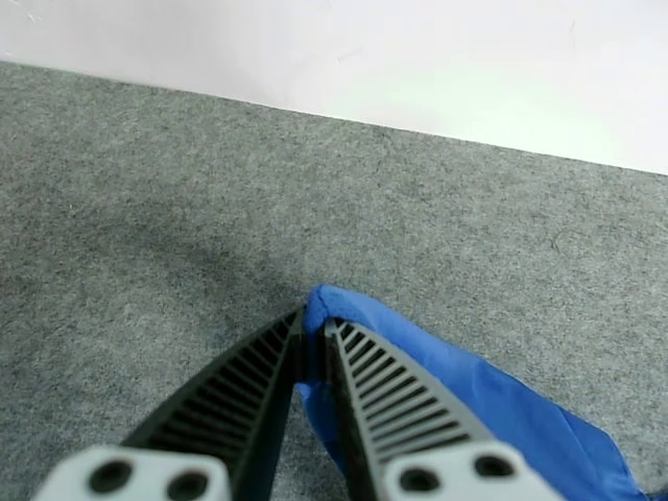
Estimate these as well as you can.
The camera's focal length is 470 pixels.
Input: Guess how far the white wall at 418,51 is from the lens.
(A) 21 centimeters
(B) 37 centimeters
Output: (B) 37 centimeters
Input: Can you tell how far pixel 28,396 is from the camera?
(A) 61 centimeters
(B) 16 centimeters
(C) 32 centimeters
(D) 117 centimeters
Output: (C) 32 centimeters
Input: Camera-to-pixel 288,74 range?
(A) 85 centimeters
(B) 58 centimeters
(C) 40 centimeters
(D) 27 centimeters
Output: (C) 40 centimeters
